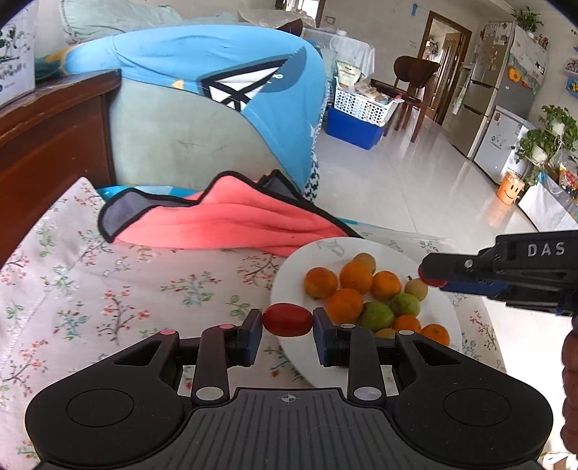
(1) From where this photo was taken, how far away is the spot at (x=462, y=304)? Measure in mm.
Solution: 292 millimetres
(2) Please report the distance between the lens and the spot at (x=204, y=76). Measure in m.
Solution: 0.271 metres
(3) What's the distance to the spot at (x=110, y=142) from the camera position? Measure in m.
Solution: 0.332 metres
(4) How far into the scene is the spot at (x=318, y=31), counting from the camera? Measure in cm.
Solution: 167.2 centimetres
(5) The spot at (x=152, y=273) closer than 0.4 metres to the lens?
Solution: yes
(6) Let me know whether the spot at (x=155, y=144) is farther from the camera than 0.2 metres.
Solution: yes
